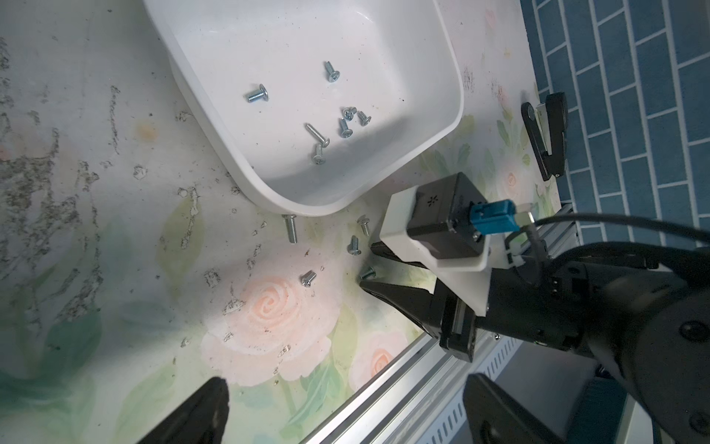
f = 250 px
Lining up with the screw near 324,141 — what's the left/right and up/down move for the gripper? 2.2 centimetres to the left, then 5.8 centimetres up.
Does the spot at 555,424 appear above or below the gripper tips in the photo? Below.
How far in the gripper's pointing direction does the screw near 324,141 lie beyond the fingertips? Roughly 17.8 centimetres.
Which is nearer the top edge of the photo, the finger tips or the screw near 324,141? The screw near 324,141.
